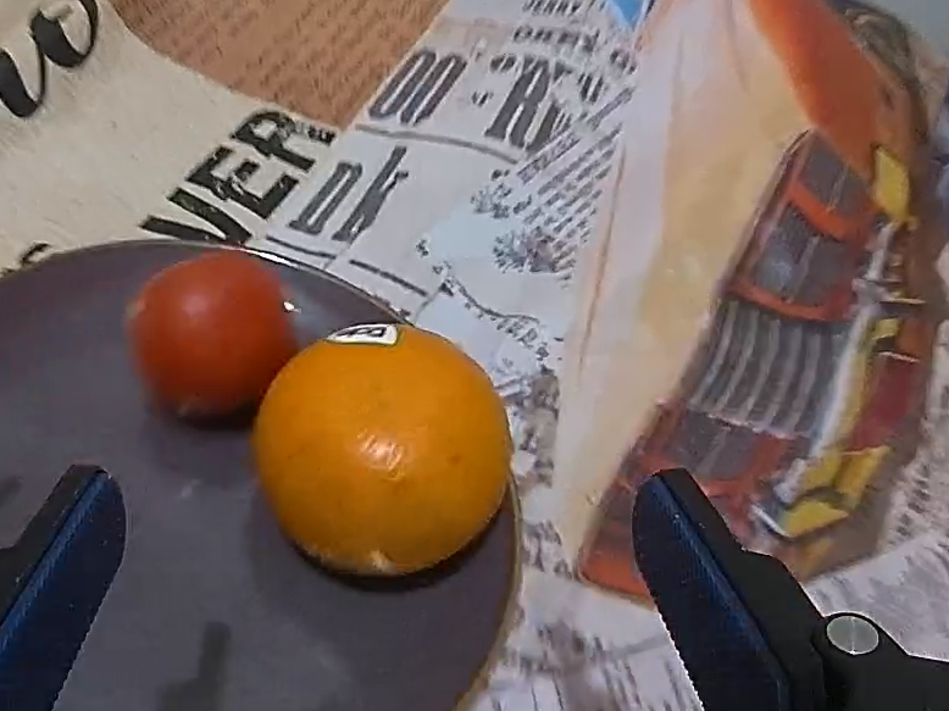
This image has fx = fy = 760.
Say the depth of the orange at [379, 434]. 17.8 cm
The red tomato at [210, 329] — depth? 20.6 cm
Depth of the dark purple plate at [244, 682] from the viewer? 17.1 cm
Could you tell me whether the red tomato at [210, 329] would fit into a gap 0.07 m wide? yes
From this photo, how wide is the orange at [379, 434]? 6.4 cm
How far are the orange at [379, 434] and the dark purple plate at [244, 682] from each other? 7.4 cm
